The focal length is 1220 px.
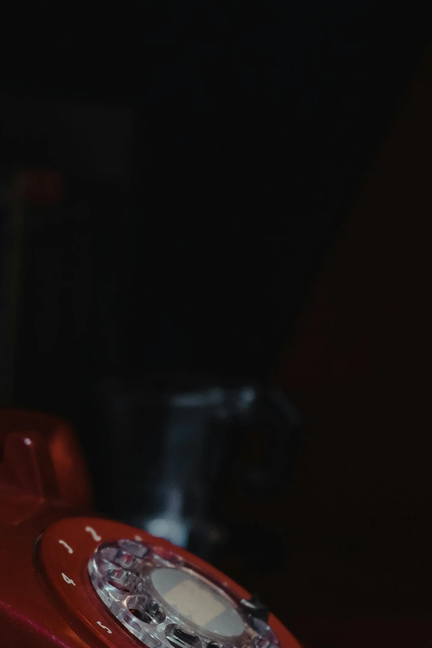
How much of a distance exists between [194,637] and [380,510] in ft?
1.52

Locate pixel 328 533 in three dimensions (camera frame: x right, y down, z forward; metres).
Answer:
(0.10, 0.18, 1.07)

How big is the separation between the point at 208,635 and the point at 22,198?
19.6 inches

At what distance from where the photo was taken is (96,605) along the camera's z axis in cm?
58

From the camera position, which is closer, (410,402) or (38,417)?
(38,417)

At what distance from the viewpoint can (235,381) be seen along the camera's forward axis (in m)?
1.03

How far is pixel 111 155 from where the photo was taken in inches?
47.9

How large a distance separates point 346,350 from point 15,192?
308 mm

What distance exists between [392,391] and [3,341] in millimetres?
326

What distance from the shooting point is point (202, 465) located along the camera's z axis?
980mm

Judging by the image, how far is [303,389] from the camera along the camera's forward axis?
1.07 metres

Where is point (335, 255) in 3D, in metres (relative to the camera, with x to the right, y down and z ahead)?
(0.10, -0.06, 1.05)

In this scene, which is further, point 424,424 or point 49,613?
point 424,424

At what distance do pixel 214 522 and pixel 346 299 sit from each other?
0.72 feet

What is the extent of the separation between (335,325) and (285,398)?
92 mm

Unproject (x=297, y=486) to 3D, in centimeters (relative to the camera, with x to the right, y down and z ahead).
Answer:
(7, 14, 108)

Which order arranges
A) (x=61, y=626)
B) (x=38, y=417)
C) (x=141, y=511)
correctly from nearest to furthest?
(x=61, y=626) → (x=38, y=417) → (x=141, y=511)

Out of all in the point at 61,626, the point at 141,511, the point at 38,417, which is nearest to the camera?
the point at 61,626

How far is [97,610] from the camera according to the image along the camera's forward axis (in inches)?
22.5

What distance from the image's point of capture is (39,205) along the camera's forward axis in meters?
1.03

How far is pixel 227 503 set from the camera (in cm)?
111

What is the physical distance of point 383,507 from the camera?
3.41ft
